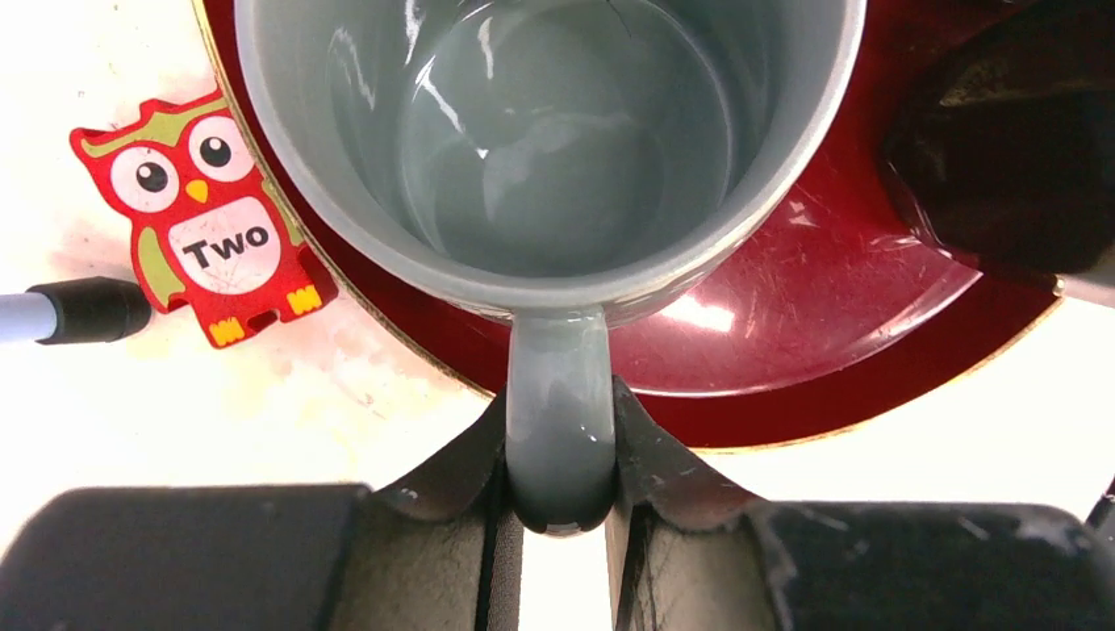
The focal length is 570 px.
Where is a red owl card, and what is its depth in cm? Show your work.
Position in the image: (226, 262)
Endpoints: (139, 119), (262, 327)
Apparent size = √((262 - 139)² + (327 - 119)²) = 242 px
Actual size ≈ 6.5 cm
Depth = focal length × actual size / apparent size = 570 × 6.5 / 242 = 15.3 cm
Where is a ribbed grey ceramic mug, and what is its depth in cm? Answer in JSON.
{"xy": [543, 147], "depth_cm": 13.6}
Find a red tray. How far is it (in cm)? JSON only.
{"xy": [838, 321], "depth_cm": 20.7}
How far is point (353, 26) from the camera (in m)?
0.112
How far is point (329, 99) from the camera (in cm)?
10.4
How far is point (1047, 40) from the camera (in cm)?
13.2
